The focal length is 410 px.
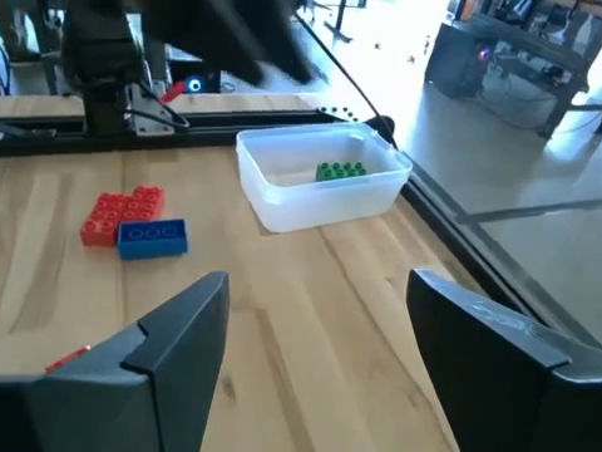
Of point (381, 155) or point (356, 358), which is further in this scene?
point (381, 155)

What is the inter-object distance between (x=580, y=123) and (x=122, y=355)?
12.373 ft

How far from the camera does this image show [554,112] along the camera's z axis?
2842mm

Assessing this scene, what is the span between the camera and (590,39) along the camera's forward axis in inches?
105.51

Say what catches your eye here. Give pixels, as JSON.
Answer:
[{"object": "clear bin", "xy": [325, 201]}]

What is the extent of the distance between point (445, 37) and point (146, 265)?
3396 millimetres

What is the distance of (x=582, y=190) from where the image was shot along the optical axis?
7.703 feet

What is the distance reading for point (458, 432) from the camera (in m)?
0.093

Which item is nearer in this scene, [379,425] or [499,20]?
[379,425]

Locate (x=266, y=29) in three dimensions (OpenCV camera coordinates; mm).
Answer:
(-24, -138, 284)

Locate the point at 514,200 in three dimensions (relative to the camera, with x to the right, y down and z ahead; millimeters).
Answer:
(1124, -136, 2171)

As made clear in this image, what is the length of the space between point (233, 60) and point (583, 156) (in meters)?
3.137

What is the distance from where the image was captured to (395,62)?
3.722 meters

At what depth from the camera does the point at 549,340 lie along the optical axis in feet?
0.234

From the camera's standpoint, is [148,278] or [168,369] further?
[148,278]

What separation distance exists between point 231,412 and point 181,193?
0.271 metres

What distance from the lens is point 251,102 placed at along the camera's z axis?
68.5 cm

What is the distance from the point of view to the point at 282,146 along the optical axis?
0.509m
